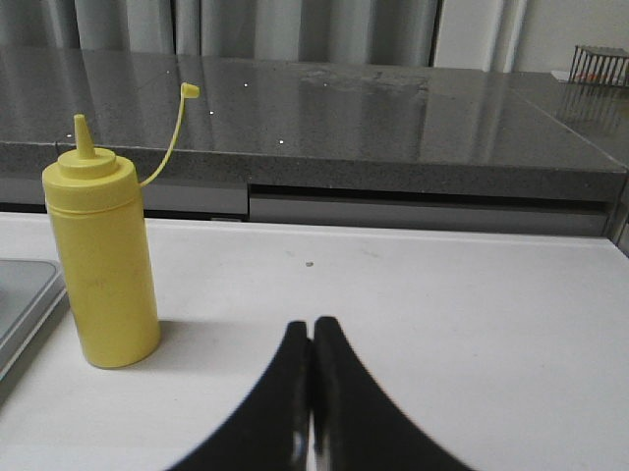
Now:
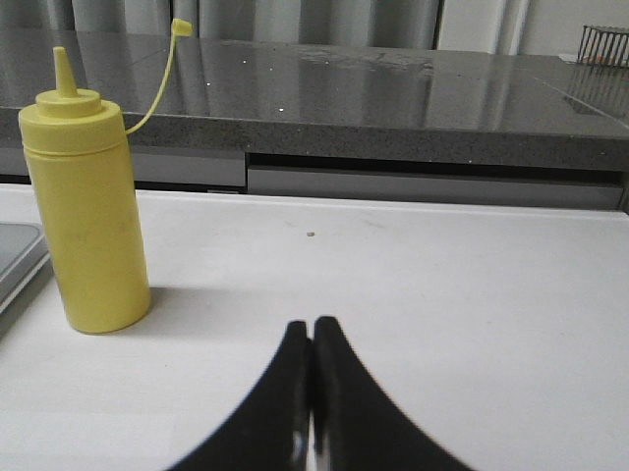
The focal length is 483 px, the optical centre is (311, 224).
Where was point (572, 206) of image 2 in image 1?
[559, 233]
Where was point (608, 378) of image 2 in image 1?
[583, 410]
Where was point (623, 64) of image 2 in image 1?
[614, 82]
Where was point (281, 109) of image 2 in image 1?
[281, 141]
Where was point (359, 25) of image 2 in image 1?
[357, 43]
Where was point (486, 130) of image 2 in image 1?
[476, 163]
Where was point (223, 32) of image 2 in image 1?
[224, 49]
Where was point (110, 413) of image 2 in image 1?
[126, 448]
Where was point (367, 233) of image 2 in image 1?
[362, 262]
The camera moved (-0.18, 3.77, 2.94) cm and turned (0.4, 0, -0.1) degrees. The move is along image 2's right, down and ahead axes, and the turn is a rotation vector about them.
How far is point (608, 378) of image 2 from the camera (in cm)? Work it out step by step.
In image 1: (583, 410)
Lens distortion: small
Corrected for the turn = (583, 410) rotated by (-0.4, 0, 0.1) degrees = (583, 414)
Shift in y = 414 − 378 = 36 px
Pixels from centre = 414 − 224 = 190 px
Depth = (focal length × move down − pixels from centre × move ahead) ÷ shift = (483 × 3.77 − 190 × 2.94) ÷ 36 = (1820.91 − 558.6) ÷ 36 = 1262.31 ÷ 36 = 35.1 cm
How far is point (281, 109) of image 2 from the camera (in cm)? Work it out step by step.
In image 1: (281, 141)
Lens distortion: small
Corrected for the turn = (281, 141) rotated by (-0.4, 0, 0.1) degrees = (281, 144)
Shift in y = 144 − 109 = 35 px
Pixels from centre = 144 − 224 = -80 px
Depth = (focal length × move down − pixels from centre × move ahead) ÷ shift = (483 × 3.77 − (-80) × 2.94) ÷ 35 = (1820.91 − (-235.2)) ÷ 35 = 2056.11 ÷ 35 = 58.7 cm
